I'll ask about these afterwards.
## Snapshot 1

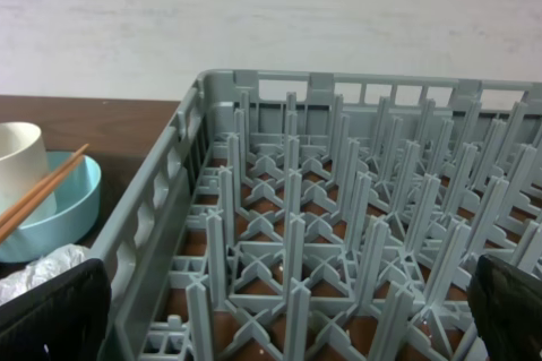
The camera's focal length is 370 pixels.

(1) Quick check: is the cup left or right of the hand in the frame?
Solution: left
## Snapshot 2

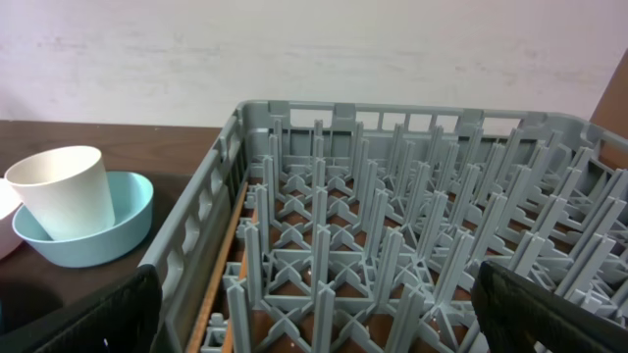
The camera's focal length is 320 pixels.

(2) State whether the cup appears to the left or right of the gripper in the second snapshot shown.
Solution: left
